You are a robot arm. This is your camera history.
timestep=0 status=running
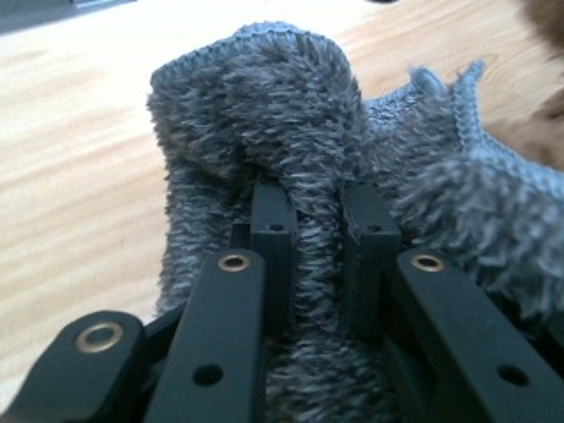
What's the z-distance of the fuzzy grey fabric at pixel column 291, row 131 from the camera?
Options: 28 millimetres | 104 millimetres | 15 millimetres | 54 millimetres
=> 104 millimetres
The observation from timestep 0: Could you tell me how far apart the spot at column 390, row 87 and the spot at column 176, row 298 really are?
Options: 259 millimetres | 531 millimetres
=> 259 millimetres
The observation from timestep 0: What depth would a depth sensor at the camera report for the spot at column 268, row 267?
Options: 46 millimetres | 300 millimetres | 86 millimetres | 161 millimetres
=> 86 millimetres
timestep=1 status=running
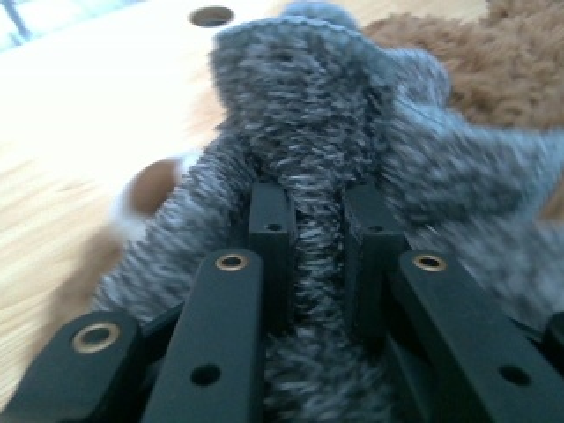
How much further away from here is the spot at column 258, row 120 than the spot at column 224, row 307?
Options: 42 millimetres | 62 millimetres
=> 42 millimetres
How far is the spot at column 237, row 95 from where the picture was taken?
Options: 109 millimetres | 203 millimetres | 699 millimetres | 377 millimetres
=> 109 millimetres
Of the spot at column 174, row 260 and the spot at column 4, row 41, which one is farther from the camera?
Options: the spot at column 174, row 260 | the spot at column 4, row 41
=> the spot at column 4, row 41
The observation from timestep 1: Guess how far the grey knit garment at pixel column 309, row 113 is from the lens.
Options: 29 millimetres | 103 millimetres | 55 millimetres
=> 103 millimetres
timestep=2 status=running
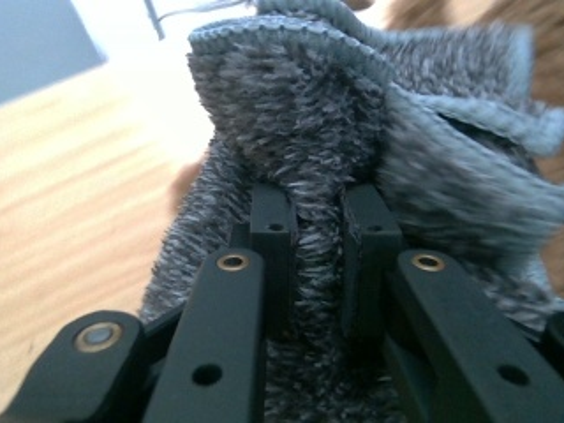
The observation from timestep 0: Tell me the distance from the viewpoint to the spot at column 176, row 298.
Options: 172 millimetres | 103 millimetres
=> 103 millimetres
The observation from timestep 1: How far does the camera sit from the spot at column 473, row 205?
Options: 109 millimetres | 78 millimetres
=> 109 millimetres
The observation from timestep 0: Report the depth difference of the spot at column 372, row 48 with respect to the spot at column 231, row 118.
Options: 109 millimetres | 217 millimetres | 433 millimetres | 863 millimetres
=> 217 millimetres
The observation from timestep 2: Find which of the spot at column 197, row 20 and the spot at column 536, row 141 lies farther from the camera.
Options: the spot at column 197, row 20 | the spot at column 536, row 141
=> the spot at column 197, row 20
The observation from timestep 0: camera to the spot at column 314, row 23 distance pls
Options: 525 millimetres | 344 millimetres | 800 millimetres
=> 344 millimetres
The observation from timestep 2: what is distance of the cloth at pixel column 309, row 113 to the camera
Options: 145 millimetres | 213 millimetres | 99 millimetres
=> 99 millimetres
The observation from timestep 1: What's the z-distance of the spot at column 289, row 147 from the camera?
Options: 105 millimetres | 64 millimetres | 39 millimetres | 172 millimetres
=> 105 millimetres
